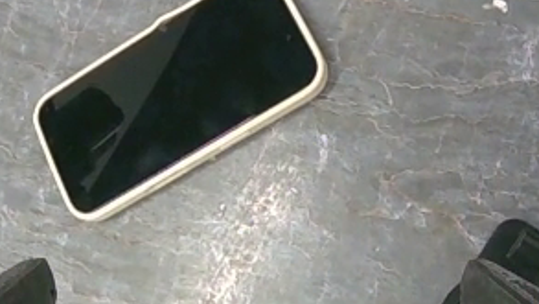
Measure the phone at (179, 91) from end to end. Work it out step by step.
True span ≈ 15.1 cm
Edge pixels: (51, 168), (303, 18)
Apparent span = √((303 - 51)² + (168 - 18)²) = 293 px
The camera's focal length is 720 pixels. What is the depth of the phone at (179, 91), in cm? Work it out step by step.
Depth = focal length × true span / apparent span = 720 × 15.1 / 293 = 37.1 cm
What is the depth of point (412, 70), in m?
0.341
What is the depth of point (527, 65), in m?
0.326
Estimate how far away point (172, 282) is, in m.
0.361
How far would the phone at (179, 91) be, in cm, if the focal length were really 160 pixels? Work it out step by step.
Depth = focal length × true span / apparent span = 160 × 15.1 / 293 = 8.2 cm
